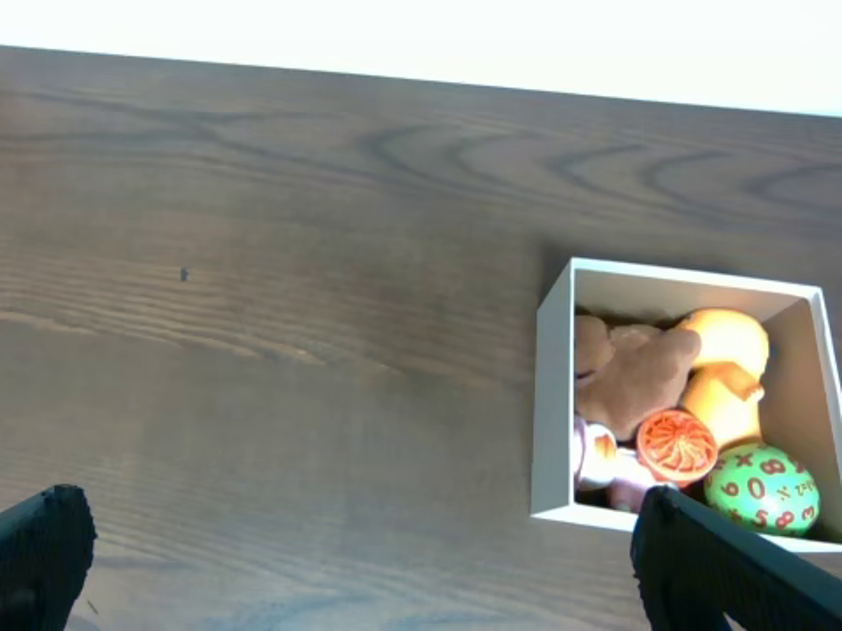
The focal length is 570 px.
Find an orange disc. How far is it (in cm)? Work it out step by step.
Position in the image: (677, 453)
Edges: (652, 470), (701, 421)
Size in the image = sqrt((701 - 652)^2 + (470 - 421)^2) = 69 px
Real size ≈ 5.0 cm
Distance = focal length * real size / size in the image = 570 * 5.0 / 69 = 41.3 cm
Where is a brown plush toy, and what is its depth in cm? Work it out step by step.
Position in the image: (635, 358)
Edges: (622, 439), (639, 324)
Size in the image = sqrt((639 - 622)^2 + (439 - 324)^2) = 116 px
Real size ≈ 8.8 cm
Distance = focal length * real size / size in the image = 570 * 8.8 / 116 = 43.2 cm
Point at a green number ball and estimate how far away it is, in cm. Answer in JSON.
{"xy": [760, 488], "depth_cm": 37.3}
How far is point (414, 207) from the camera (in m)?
0.580
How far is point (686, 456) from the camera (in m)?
0.397
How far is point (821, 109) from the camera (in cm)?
60.6
